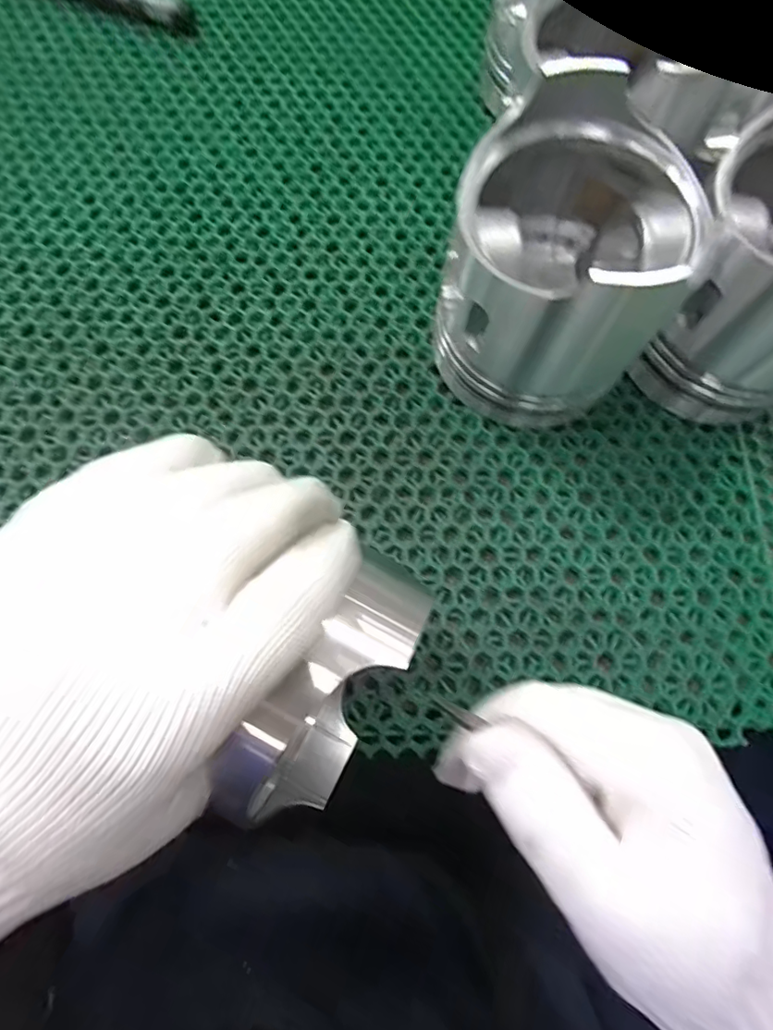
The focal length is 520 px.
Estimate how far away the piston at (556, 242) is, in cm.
24.8
